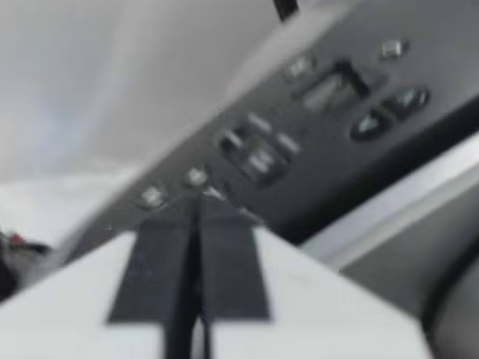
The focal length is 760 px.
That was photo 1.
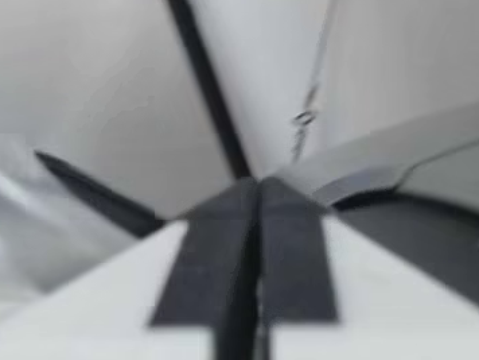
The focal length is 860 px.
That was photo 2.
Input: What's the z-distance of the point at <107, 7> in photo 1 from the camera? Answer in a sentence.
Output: The point at <107, 7> in photo 1 sits 79.9 centimeters from the camera.
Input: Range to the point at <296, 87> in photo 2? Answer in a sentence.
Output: The camera sees the point at <296, 87> in photo 2 at a depth of 64.2 centimeters.
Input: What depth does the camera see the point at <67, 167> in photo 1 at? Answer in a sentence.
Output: Seen from the camera, the point at <67, 167> in photo 1 lies at a depth of 92.0 centimeters.
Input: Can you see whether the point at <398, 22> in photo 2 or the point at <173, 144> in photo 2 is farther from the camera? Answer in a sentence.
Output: Of the point at <398, 22> in photo 2 and the point at <173, 144> in photo 2, the one farther from the camera is the point at <173, 144> in photo 2.
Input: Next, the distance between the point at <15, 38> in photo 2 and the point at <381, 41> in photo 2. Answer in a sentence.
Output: Going straight from the point at <15, 38> in photo 2 to the point at <381, 41> in photo 2 covers 36.0 centimeters.
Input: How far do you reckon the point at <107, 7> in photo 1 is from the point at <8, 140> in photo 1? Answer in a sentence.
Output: From the point at <107, 7> in photo 1 to the point at <8, 140> in photo 1 it is 21.5 centimeters.
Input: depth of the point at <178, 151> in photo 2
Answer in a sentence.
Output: Along the camera's viewing axis, the point at <178, 151> in photo 2 is 81.0 centimeters out.
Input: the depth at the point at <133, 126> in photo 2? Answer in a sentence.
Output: From where the picture was taken, the point at <133, 126> in photo 2 is about 79.8 centimeters away.
